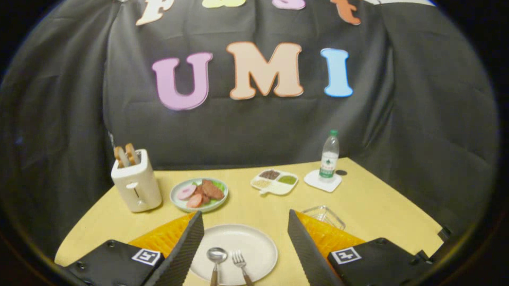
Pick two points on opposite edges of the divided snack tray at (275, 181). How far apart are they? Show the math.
Actual size: about 18.0 cm
Opposite edges: (251, 180), (296, 183)
Size in pixels = sqrt((296 - 251)^2 + (183 - 180)^2) = 45 px
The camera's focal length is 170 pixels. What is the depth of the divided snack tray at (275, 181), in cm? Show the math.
Distance = focal length * actual size / size in pixels = 170 * 18.0 / 45 = 68.0 cm
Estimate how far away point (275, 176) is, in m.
0.708
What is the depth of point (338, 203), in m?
0.490
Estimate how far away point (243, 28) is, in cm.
64.1
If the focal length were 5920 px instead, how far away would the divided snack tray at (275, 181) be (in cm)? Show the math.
Distance = focal length * actual size / size in pixels = 5920 * 18.0 / 45 = 2368.0 cm
